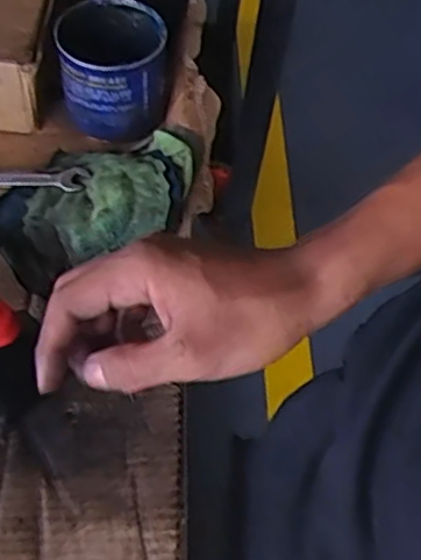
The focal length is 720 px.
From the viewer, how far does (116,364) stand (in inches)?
14.40

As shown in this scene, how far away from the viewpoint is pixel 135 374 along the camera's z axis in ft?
1.186

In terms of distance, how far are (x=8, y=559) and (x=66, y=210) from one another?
28.9 cm

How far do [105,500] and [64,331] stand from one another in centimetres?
18.7

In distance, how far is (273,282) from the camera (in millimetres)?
362

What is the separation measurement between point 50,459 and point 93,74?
33.3cm

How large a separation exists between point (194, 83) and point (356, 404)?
1.423 feet

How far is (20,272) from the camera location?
23.11 inches

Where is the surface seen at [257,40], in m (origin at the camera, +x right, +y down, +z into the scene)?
(0.069, -0.353, 1.069)

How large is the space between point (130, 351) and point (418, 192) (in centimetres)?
17.2

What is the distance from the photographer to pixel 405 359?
334 millimetres

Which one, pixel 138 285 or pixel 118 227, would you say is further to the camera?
pixel 118 227

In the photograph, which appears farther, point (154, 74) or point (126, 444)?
point (154, 74)

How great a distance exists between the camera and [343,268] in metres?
0.370

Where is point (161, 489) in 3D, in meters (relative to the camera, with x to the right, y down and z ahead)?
(-0.035, 0.149, 0.505)

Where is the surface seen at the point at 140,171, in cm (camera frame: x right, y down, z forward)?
(-6.1, -9.4, 62.4)

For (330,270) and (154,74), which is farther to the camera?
(154,74)

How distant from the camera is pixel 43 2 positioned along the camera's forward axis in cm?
69.3

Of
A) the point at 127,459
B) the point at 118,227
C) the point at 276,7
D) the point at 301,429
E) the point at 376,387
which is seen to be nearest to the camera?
the point at 376,387

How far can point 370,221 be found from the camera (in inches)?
14.87

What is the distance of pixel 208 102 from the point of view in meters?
0.694

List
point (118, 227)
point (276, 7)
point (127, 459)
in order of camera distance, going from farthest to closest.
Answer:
point (276, 7) > point (118, 227) > point (127, 459)

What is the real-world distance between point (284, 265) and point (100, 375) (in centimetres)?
11.2
